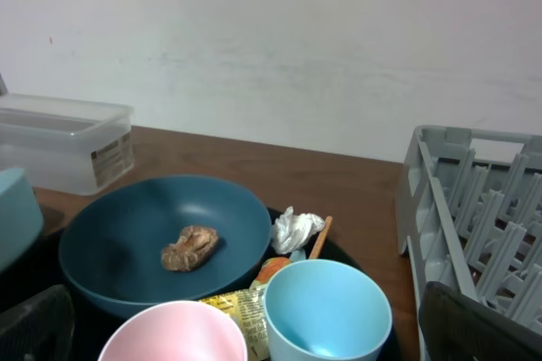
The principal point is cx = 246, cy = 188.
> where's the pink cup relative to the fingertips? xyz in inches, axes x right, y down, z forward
(-1.6, 2.4, 4.6)
